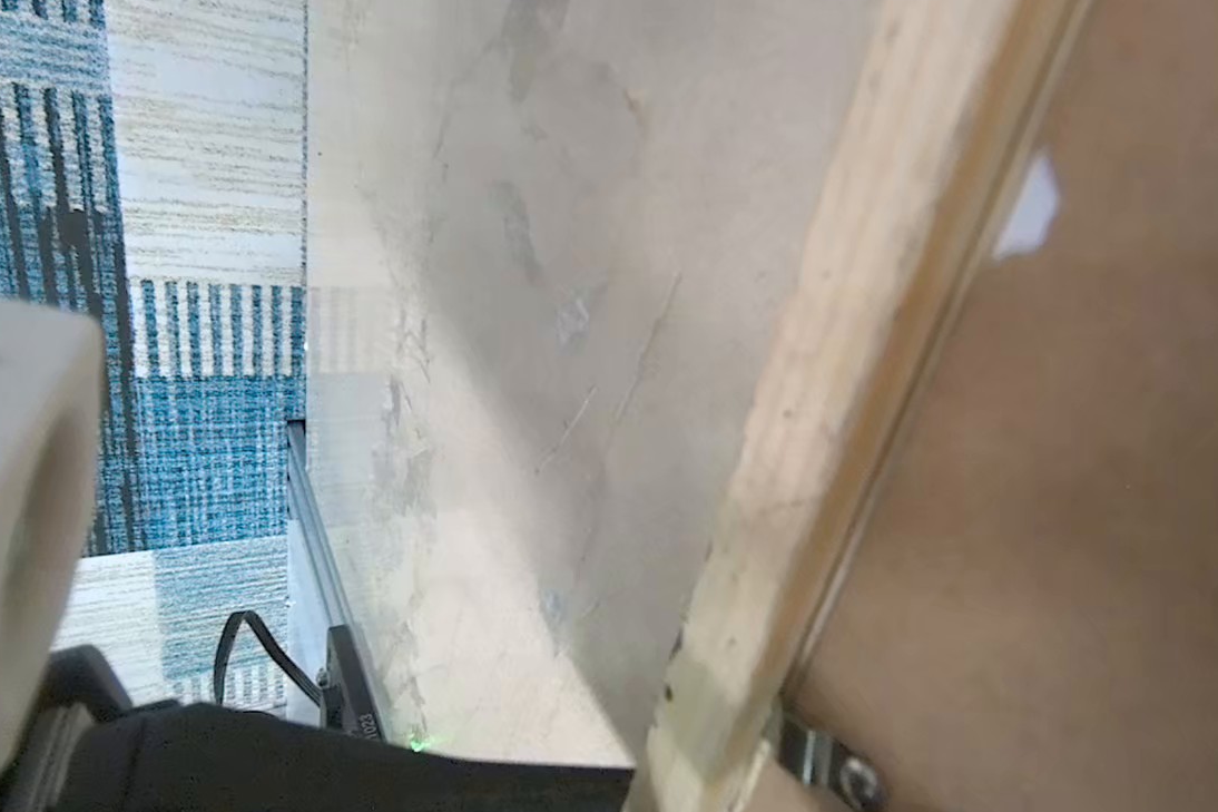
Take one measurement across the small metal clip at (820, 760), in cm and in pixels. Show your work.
Real size ≈ 1.8 cm
Edges: (769, 730), (885, 799)
Size in the image = √((885 − 769)² + (799 − 730)²) = 135 px
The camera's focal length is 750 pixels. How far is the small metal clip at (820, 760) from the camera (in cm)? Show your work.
Distance from the camera = focal length × real size ÷ size in the image = 750 × 1.8 ÷ 135 = 10.0 cm
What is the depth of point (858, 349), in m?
0.080
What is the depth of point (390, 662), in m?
0.355
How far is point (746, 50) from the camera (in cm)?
11.6
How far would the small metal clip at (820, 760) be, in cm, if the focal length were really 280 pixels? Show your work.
Distance from the camera = focal length × real size ÷ size in the image = 280 × 1.8 ÷ 135 = 3.7 cm
